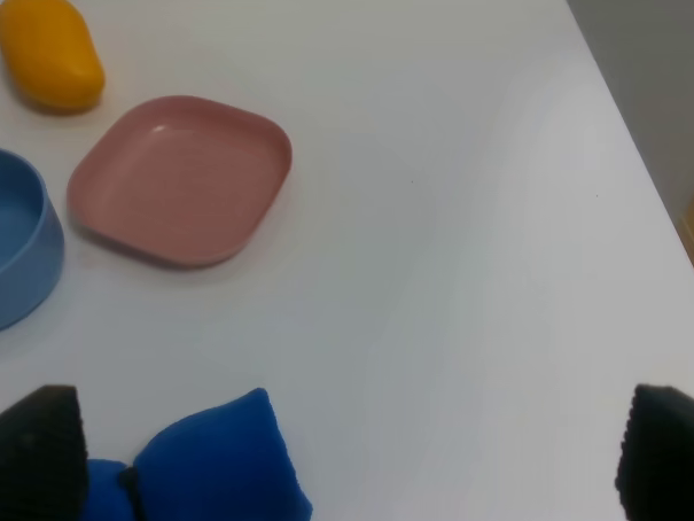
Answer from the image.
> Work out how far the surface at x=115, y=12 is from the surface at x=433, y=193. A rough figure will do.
roughly 0.33 metres
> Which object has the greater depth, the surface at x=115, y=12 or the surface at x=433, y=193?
the surface at x=115, y=12
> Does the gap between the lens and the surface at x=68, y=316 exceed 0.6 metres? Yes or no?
no
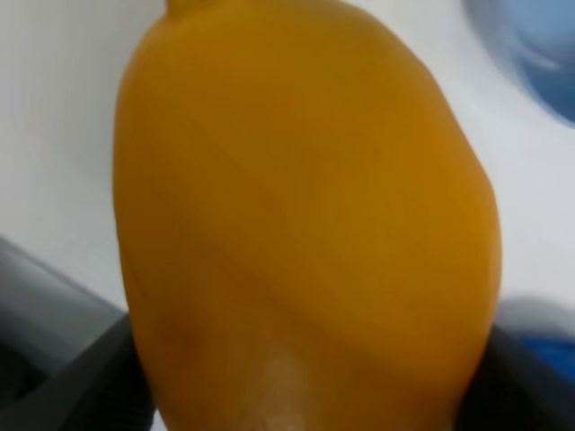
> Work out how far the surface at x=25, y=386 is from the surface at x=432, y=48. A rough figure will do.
roughly 0.27 metres
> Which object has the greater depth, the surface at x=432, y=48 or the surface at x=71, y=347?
the surface at x=71, y=347
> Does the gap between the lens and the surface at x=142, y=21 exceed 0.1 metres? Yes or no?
yes
